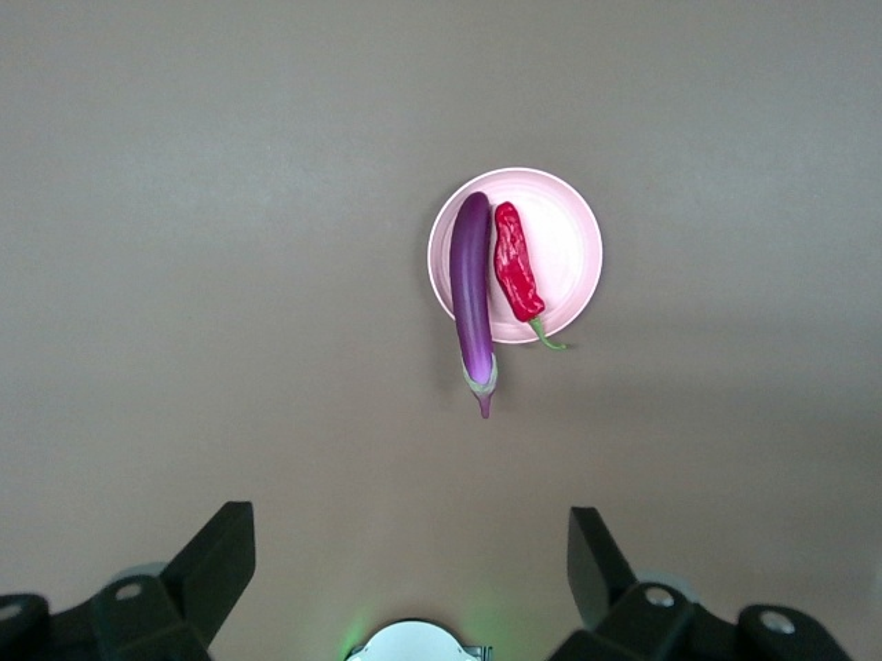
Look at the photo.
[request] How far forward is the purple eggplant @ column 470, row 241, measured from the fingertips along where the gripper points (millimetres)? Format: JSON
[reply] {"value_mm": 422}
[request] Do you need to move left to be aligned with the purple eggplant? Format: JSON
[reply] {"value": false}
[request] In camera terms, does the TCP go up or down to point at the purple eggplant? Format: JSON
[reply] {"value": "up"}
